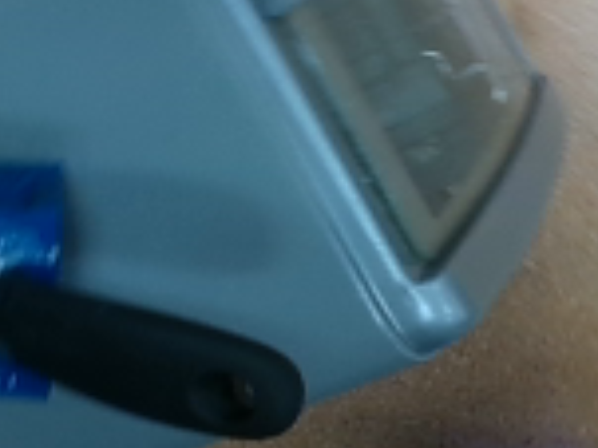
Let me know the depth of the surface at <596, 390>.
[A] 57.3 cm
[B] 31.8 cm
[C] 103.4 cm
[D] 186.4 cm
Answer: A
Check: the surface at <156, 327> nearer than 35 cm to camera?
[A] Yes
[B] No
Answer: A
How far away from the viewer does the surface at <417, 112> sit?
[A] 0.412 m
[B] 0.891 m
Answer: A
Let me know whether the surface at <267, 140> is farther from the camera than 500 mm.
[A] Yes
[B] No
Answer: B
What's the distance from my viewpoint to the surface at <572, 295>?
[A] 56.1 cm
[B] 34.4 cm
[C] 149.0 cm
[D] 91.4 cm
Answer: A
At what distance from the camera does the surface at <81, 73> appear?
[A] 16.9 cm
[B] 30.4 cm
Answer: B
